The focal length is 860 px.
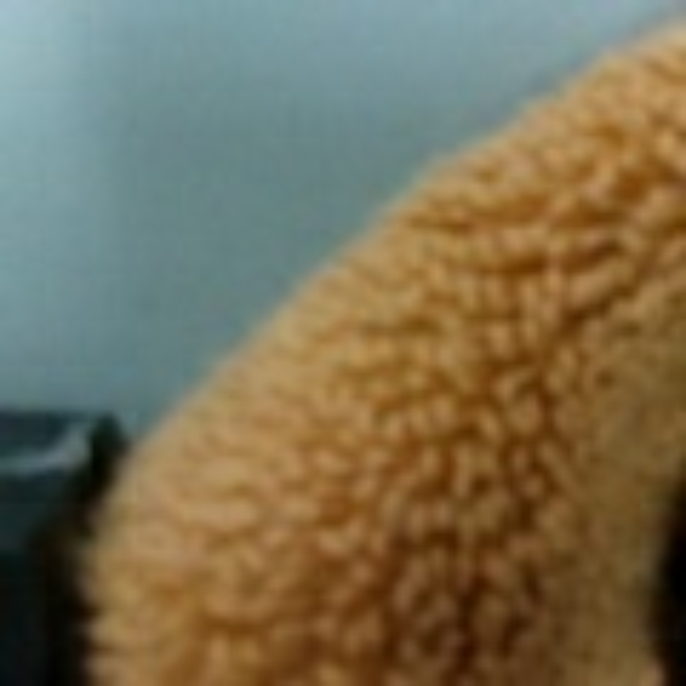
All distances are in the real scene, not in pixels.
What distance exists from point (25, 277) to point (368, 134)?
2.5 centimetres

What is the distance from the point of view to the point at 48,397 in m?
0.061

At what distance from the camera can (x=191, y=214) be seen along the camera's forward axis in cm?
5.8

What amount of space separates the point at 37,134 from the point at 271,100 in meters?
0.015

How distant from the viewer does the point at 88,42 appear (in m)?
0.054

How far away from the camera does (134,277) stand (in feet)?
0.194

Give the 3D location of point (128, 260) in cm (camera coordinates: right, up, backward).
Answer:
(-1.6, 0.7, -5.9)

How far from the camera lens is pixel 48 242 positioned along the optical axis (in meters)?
0.058

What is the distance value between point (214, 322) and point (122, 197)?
0.010 metres

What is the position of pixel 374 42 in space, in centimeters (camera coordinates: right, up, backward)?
(0.0, 2.1, -5.5)

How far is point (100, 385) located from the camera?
0.062 meters

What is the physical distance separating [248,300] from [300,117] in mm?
13

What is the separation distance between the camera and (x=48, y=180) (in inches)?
2.22

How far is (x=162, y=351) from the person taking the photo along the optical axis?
61mm

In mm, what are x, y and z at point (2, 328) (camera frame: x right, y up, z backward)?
(-25, 3, -59)

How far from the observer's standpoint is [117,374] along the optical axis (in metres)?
0.062
